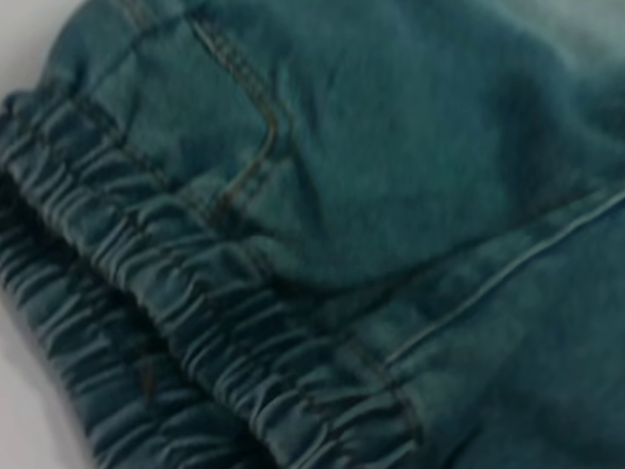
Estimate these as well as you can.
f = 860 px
<question>is point <172, 205> behind point <577, 195> depth-wise
(yes/no)</question>
<answer>No.</answer>
<question>Find the distance between point <62, 36> and point <577, 195>.</question>
<answer>Roughly 209 millimeters.</answer>
<question>Ranking point <69, 397> and point <583, 156> by distance from the camera, which comes out farther?</question>
<answer>Point <583, 156>.</answer>
<question>Which is the closer of the two, point <244, 351> or point <62, 36>?</question>
<answer>Point <244, 351>.</answer>
<question>Could you estimate how far point <404, 123> is from the camera?</question>
<answer>Roughly 346 millimeters.</answer>
